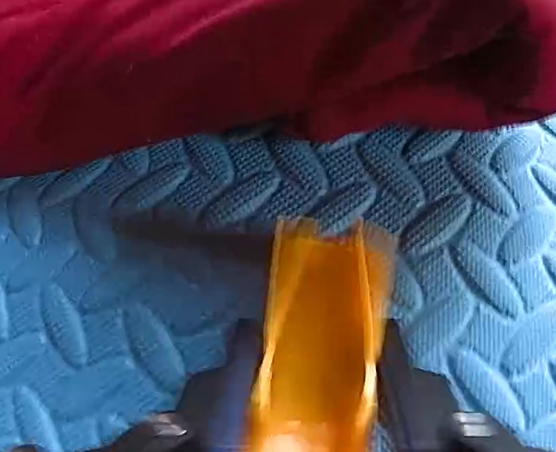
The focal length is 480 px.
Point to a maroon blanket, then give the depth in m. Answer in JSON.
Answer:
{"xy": [209, 32], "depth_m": 0.121}

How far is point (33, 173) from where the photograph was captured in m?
0.167

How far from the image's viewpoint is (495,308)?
132 mm

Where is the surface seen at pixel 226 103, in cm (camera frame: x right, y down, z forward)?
(-1.5, -3.5, 13.7)

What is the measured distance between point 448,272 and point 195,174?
0.088 m

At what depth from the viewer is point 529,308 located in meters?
0.130

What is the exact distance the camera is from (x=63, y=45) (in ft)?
0.478

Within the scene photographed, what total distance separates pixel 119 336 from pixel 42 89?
0.280ft

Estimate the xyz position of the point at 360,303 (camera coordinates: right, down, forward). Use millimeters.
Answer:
(18, 17, 107)

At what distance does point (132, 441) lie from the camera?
7.6 cm

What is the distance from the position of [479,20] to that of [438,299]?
0.079m

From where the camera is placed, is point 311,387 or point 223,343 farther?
point 223,343

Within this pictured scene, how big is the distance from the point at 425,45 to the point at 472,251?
0.214ft

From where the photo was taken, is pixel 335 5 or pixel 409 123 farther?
pixel 409 123

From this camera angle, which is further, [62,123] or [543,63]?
[62,123]

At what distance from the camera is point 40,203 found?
0.161m

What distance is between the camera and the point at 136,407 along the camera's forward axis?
0.126 metres

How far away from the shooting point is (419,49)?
113mm
